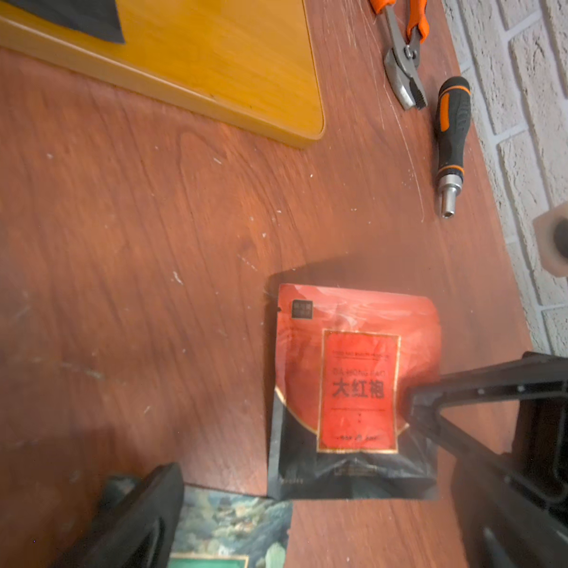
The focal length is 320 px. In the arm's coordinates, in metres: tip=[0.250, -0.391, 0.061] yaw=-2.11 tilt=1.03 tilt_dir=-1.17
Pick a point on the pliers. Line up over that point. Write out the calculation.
Pliers: pixel (403, 56)
Going straight down, the gripper lands at: (237, 453)
Offset right in the image ≈ 0.137 m
Offset up in the image ≈ 0.302 m
Image right, in the arm's axes = (cos(yaw), sin(yaw)) = (cos(-2.11), sin(-2.11)) = (-0.513, -0.858)
Image up, in the arm's axes = (-sin(yaw), cos(yaw)) = (0.858, -0.513)
Move = offset right · image right + offset up · image up = 0.137 · (-0.513, -0.858) + 0.302 · (0.858, -0.513) = (0.189, -0.272) m
Target = tip + move = (0.250, -0.391) + (0.189, -0.272) = (0.439, -0.663) m
Length of the move = √(0.189² + (-0.272)²) = 0.331 m
Lined up before the move (within 0.02 m)? 0.331 ≥ 0.02, so no
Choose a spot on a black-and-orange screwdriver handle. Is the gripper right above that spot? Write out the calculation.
Black-and-orange screwdriver handle: pixel (454, 101)
Going straight down, the gripper lands at: (237, 453)
Offset right in the image ≈ 0.202 m
Offset up in the image ≈ 0.286 m
Image right, in the arm's axes = (cos(yaw), sin(yaw)) = (cos(-2.11), sin(-2.11)) = (-0.513, -0.858)
Image up, in the arm's axes = (-sin(yaw), cos(yaw)) = (0.858, -0.513)
Move = offset right · image right + offset up · image up = 0.202 · (-0.513, -0.858) + 0.286 · (0.858, -0.513) = (0.142, -0.320) m
Target = tip + move = (0.250, -0.391) + (0.142, -0.320) = (0.392, -0.711) m
Length of the move = √(0.142² + (-0.320)²) = 0.350 m
Lined up (within 0.02 m)? 0.350 ≥ 0.02, so no
